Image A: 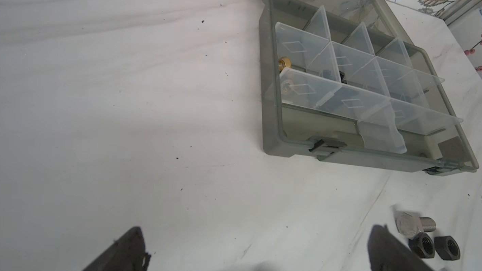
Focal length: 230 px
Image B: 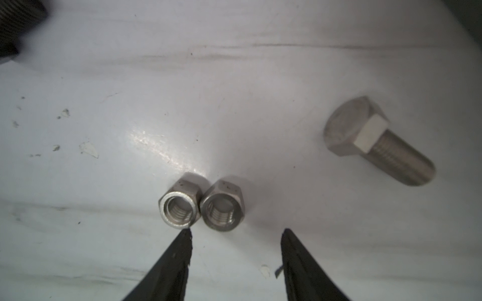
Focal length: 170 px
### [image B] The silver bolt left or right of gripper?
right

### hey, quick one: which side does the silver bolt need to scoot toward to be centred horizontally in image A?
left

